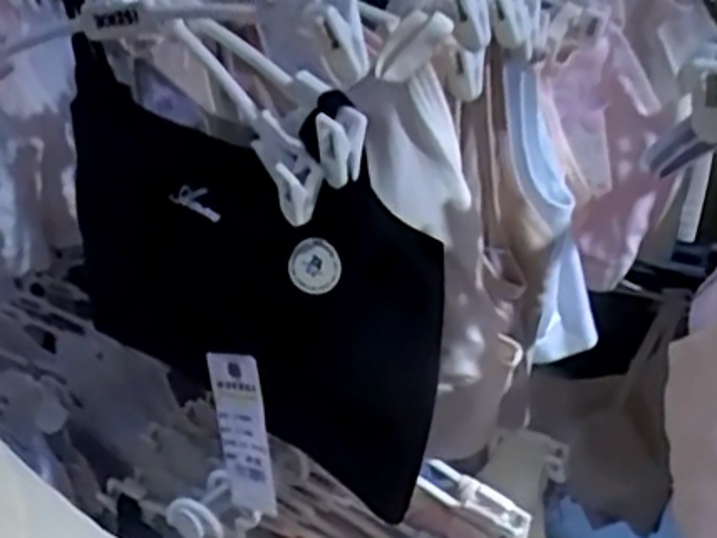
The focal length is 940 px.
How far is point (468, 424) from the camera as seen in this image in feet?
1.705

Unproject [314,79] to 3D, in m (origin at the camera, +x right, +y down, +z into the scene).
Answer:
(-0.018, -0.077, 0.383)

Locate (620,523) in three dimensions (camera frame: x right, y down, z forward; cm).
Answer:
(26.8, 26.1, 94.8)

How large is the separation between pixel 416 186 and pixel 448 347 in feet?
0.283

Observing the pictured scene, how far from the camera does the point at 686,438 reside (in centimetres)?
37.7

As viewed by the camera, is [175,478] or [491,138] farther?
[175,478]

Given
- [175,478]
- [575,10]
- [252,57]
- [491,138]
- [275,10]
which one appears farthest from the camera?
[175,478]

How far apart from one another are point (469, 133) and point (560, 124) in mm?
119

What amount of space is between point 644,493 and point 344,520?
1.282 ft

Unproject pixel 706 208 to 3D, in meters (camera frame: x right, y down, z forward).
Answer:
(0.236, -0.041, 0.630)

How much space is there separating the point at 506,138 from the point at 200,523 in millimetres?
275

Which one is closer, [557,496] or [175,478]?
[175,478]

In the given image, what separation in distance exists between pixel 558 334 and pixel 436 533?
0.152 m

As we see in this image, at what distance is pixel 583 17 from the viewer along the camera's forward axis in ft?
1.730

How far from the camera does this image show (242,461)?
0.529 m

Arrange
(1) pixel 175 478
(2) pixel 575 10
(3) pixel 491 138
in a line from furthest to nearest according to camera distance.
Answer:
1. (1) pixel 175 478
2. (2) pixel 575 10
3. (3) pixel 491 138

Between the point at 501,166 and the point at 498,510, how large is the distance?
0.861ft

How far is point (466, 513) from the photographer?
2.023ft

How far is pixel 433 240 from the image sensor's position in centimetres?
42.4

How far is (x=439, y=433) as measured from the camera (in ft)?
1.697

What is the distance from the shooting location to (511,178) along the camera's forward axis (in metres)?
0.480

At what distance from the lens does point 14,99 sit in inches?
28.28

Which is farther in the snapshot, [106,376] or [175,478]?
[106,376]
